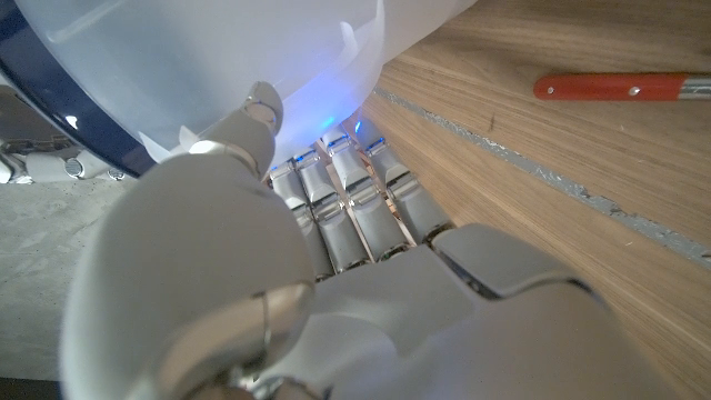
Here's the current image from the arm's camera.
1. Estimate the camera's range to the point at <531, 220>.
The depth is 336 mm.
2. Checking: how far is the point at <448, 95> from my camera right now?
Depth: 335 mm.
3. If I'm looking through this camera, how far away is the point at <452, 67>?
302 mm from the camera.
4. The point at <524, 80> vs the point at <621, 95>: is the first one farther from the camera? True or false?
True.
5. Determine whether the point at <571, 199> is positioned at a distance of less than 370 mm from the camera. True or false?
True.
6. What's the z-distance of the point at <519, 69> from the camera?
234 mm from the camera.
